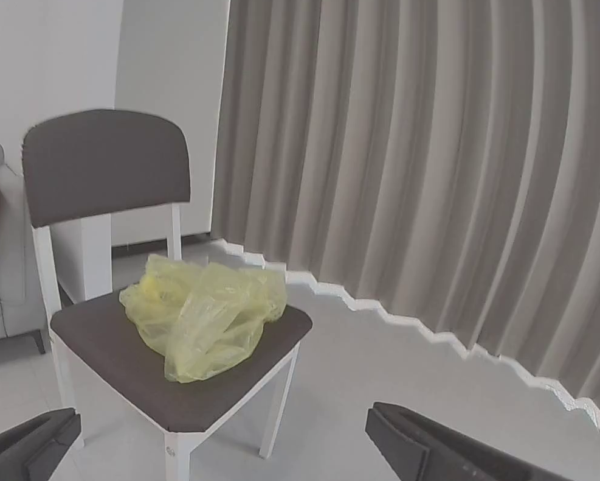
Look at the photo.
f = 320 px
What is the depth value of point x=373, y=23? 1.521 metres.
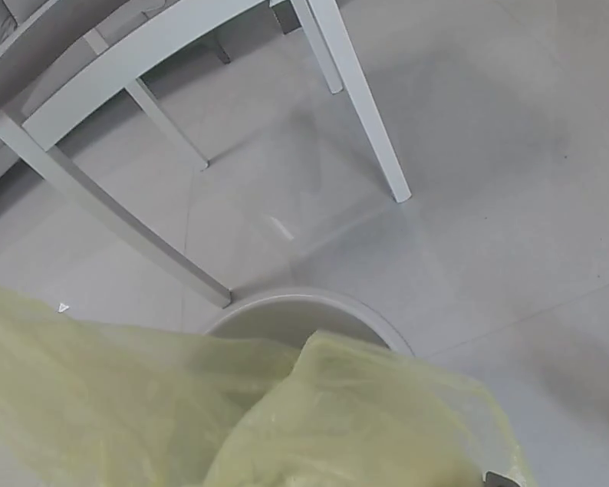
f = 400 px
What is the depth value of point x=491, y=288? 0.469 metres.
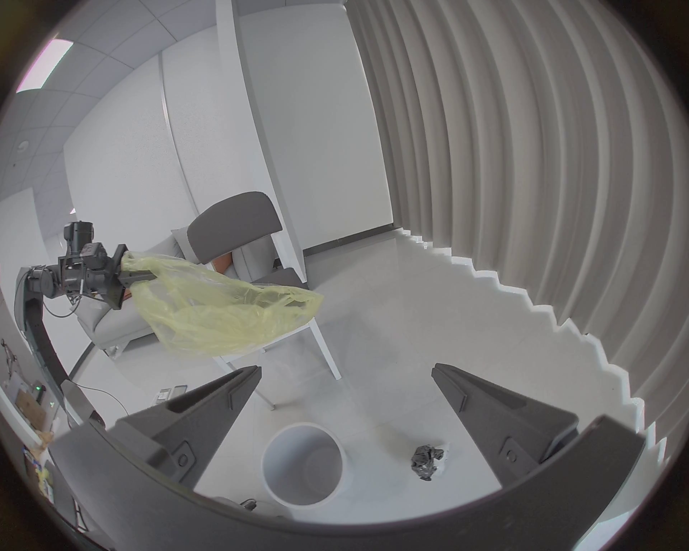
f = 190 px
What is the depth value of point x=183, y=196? 1.436 metres.
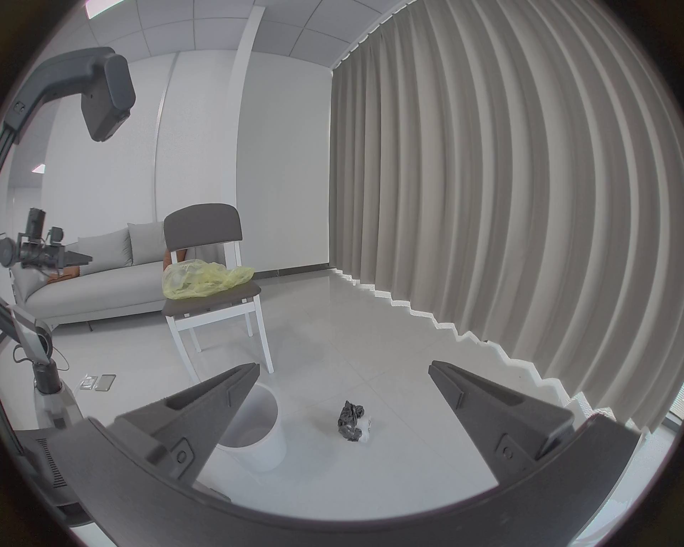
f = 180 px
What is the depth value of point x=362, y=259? 1.860 metres.
